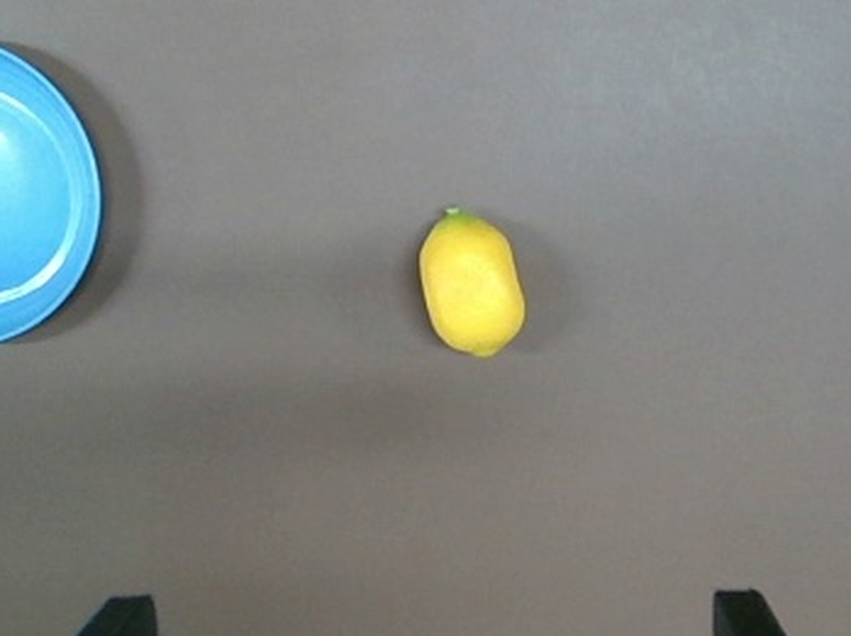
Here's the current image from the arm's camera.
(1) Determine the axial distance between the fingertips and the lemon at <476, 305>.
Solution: 387mm.
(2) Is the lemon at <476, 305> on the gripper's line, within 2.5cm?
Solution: Yep.
